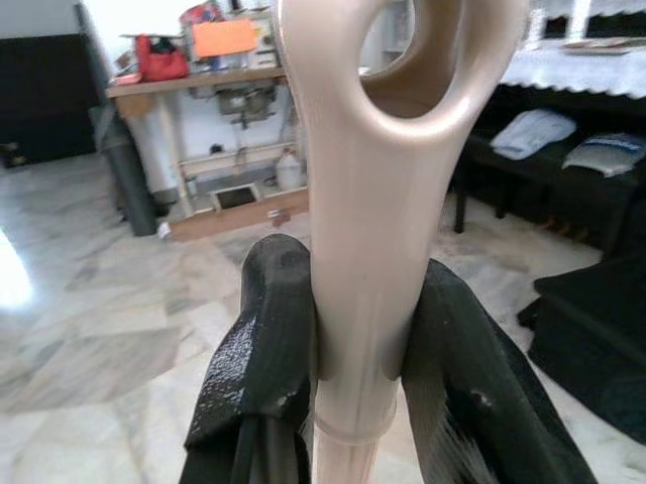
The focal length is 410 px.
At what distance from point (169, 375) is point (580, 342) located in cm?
104.2

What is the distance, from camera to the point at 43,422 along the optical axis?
3.375 feet

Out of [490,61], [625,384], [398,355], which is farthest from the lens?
[625,384]

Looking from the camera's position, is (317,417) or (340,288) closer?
(340,288)

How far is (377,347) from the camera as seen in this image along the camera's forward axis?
0.257 feet

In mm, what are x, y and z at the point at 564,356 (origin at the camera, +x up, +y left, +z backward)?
(-270, -563, -963)

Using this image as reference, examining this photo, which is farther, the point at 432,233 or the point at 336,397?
the point at 336,397

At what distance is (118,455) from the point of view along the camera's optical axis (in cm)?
94.2

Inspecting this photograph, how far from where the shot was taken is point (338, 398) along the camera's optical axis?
0.293ft

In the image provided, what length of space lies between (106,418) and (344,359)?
1.17m

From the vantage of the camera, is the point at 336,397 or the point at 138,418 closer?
the point at 336,397

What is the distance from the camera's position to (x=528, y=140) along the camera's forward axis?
126.4 centimetres

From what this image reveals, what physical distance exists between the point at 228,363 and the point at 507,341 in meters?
0.05

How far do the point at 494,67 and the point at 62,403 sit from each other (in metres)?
1.32

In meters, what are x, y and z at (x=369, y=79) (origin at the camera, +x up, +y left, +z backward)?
(0.028, -0.008, -0.071)

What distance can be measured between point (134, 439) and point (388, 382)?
1.10 meters

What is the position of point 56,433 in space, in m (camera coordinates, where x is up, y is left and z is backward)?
(-0.468, 0.663, -1.001)

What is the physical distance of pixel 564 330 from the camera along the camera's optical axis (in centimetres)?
94.3

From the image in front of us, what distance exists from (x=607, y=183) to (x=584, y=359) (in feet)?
1.53

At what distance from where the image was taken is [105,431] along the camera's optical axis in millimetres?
997

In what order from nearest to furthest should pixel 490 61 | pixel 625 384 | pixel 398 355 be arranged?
pixel 490 61
pixel 398 355
pixel 625 384

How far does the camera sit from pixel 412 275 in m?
0.07

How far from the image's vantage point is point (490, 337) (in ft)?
0.22
